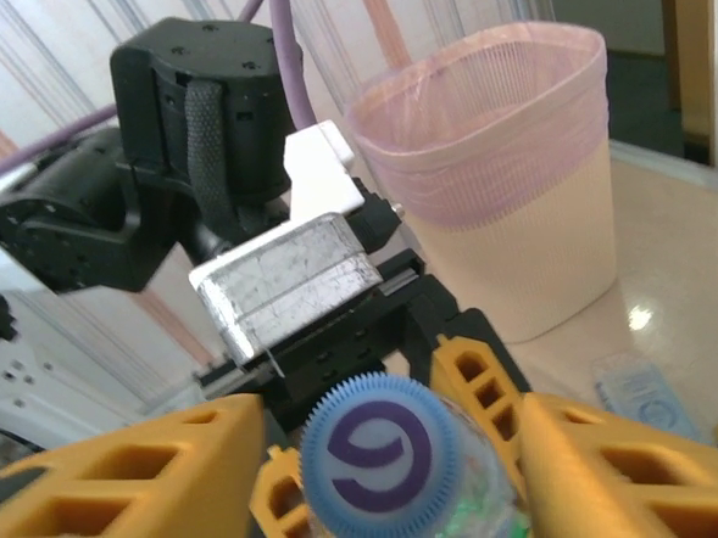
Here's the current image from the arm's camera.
| the blue-capped bottle fingertip range (inches) | 0.6 |
